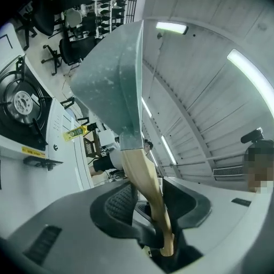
The photo places the spot at (78, 157) at a depth of 1.6 ft.
The spot at (182, 153) appears at a camera distance of 8.7 ft.
Looking through the camera, the spot at (185, 159) is about 8.6 ft away.
The vector from the spot at (190, 153) to the spot at (163, 124) has a length of 5.6 ft.
A straight line from the spot at (185, 159) to the spot at (78, 157) would be 10.2 ft long.
